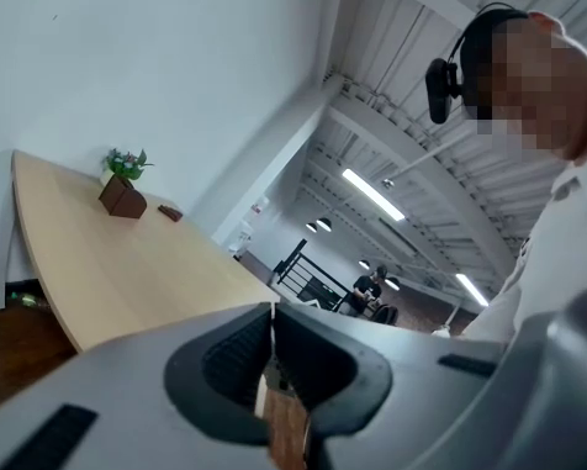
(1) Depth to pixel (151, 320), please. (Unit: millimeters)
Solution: 326
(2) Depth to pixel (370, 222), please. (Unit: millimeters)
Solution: 3825
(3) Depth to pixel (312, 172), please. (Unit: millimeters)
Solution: 3885
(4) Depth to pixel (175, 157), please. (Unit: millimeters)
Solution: 854
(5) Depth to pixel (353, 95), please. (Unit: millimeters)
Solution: 1734
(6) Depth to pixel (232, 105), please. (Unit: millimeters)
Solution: 935
